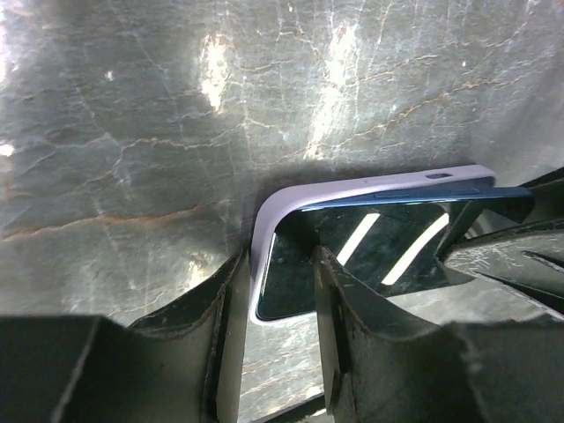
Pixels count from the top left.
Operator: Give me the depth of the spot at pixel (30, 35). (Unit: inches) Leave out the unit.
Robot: 3.2
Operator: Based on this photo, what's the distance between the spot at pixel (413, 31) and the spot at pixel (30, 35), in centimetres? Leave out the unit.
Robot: 12.3
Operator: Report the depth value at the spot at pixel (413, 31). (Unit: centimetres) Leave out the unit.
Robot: 13.0
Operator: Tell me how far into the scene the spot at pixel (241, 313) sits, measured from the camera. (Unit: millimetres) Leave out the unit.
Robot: 102
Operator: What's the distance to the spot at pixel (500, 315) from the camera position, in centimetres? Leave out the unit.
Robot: 39.1
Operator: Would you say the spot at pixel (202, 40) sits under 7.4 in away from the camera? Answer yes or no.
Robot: yes
